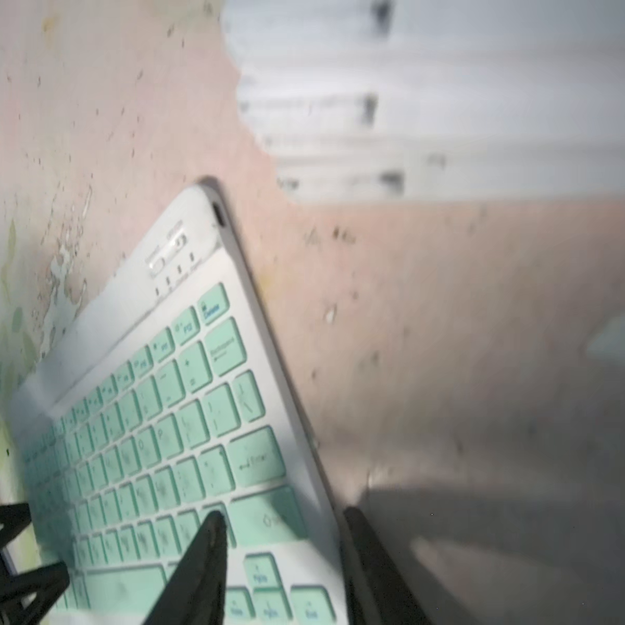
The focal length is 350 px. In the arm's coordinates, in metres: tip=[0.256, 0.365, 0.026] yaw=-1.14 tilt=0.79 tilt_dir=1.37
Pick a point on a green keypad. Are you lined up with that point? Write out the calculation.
Green keypad: at (185, 324)
Spot straight below the gripper: (297, 509)
Offset right in the image: about -0.048 m
Offset up in the image: about 0.049 m
Image right, in the arm's axes = (cos(yaw), sin(yaw)) = (cos(-1.14), sin(-1.14)) = (0.418, -0.909)
Image up, in the arm's axes = (-sin(yaw), cos(yaw)) = (0.909, 0.418)
Move = offset right * image right + offset up * image up = -0.048 * (0.418, -0.909) + 0.049 * (0.909, 0.418) = (0.024, 0.064) m
Goal = tip + move = (0.256, 0.365) + (0.024, 0.064) = (0.280, 0.429) m
Distance to move = sqrt(0.024^2 + 0.064^2) = 0.068 m
Lined up (within 0.02 m)? 0.068 >= 0.02, so no
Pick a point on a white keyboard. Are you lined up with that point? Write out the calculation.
White keyboard: at (157, 428)
Spot straight below the gripper: (297, 509)
Offset right in the image: about -0.069 m
Offset up in the image: about 0.008 m
Image right, in the arm's axes = (cos(yaw), sin(yaw)) = (cos(-1.14), sin(-1.14)) = (0.418, -0.909)
Image up, in the arm's axes = (-sin(yaw), cos(yaw)) = (0.909, 0.418)
Move = offset right * image right + offset up * image up = -0.069 * (0.418, -0.909) + 0.008 * (0.909, 0.418) = (-0.022, 0.066) m
Goal = tip + move = (0.256, 0.365) + (-0.022, 0.066) = (0.234, 0.431) m
Distance to move = sqrt((-0.022)^2 + 0.066^2) = 0.070 m
Lined up (within 0.02 m)? 0.070 >= 0.02, so no
